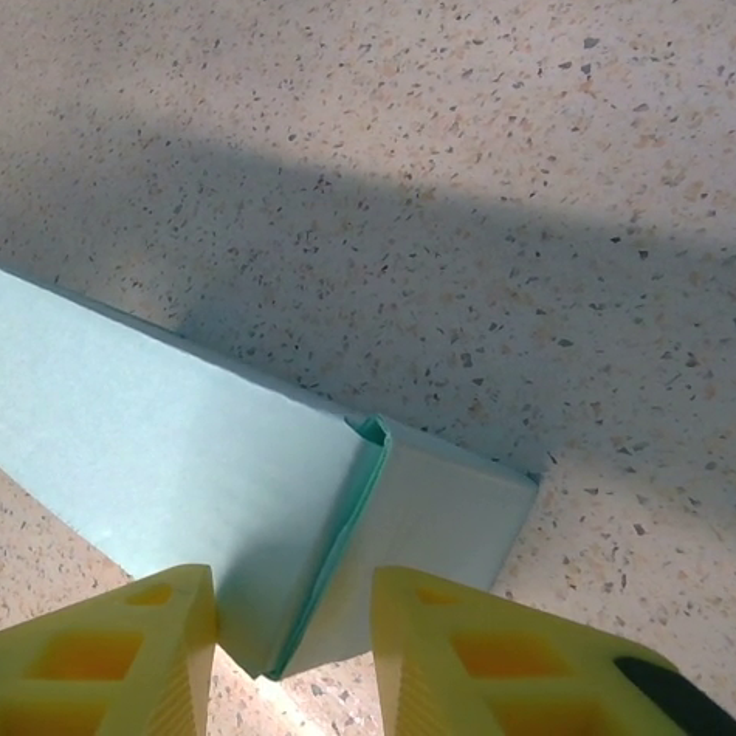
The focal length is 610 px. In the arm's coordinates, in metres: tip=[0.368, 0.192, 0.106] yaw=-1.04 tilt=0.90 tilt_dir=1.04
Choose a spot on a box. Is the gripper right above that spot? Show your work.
Box: pixel (143, 426)
Going straight down, the gripper lands at: (293, 595)
Gap right in the image: about -0.025 m
Gap up in the image: about 0.028 m
Image right, in the arm's axes = (cos(yaw), sin(yaw)) = (cos(-1.04), sin(-1.04)) = (0.506, -0.862)
Image up, in the arm's axes = (-sin(yaw), cos(yaw)) = (0.862, 0.506)
Move = gap right * image right + gap up * image up = -0.025 * (0.506, -0.862) + 0.028 * (0.862, 0.506) = (0.011, 0.036) m
Target = tip + move = (0.368, 0.192) + (0.011, 0.036) = (0.379, 0.228) m
Length of the move = sqrt(0.011^2 + 0.036^2) = 0.038 m
Lined up (within 0.02 m)? 0.038 >= 0.02, so no
